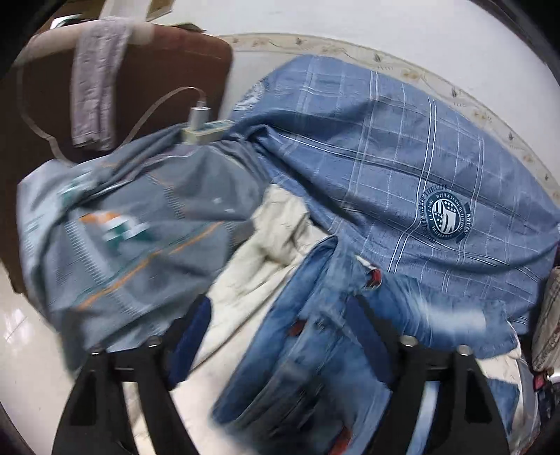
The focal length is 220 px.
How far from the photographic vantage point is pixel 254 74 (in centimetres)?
66.9

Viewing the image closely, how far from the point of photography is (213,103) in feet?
2.313

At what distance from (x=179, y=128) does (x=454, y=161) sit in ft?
2.065

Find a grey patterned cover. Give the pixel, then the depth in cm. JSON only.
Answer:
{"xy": [133, 224], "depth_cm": 21.8}

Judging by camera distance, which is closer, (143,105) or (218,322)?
(218,322)

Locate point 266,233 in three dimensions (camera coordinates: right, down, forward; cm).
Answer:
(-2.0, -1.2, 33.4)

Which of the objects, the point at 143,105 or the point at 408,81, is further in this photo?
the point at 408,81

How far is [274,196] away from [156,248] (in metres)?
0.217

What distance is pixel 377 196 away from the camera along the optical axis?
39.6cm

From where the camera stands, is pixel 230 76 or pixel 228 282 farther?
pixel 230 76

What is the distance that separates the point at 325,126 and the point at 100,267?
1.556 ft

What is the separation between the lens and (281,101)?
40.8cm

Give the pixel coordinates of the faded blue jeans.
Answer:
[308,368]

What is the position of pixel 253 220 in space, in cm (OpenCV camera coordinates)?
(-4.3, -3.4, 35.3)

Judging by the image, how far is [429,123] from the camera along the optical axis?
351mm

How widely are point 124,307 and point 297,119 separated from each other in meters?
0.456

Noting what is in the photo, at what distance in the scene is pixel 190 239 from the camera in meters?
0.264

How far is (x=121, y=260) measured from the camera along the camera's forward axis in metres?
0.190

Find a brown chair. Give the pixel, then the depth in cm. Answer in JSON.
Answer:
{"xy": [147, 81], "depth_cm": 37.8}

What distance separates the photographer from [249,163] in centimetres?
44.9

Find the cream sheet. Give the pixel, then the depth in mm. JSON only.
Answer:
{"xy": [266, 252], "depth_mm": 341}
